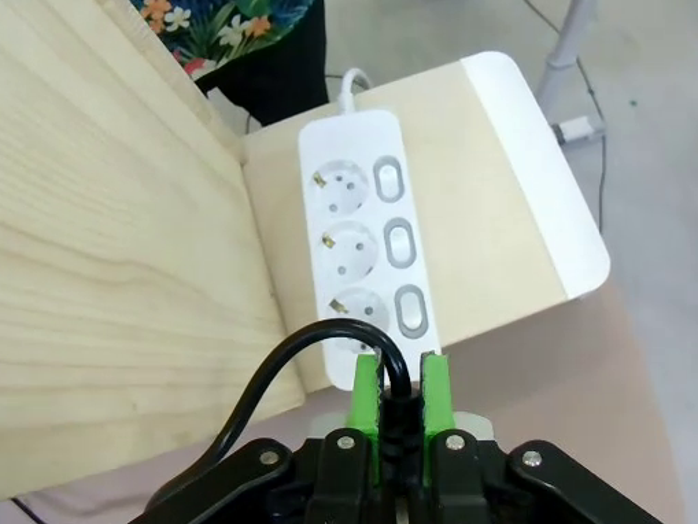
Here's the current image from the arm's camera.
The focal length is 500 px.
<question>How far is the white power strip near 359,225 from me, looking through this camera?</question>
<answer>309 mm.</answer>
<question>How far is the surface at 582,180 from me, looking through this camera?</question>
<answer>1285 mm.</answer>
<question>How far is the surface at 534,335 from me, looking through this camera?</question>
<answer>362 mm.</answer>
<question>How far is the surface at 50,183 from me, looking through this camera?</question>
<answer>124 mm.</answer>
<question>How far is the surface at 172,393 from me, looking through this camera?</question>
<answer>159 mm.</answer>
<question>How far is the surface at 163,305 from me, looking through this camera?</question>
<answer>176 mm.</answer>
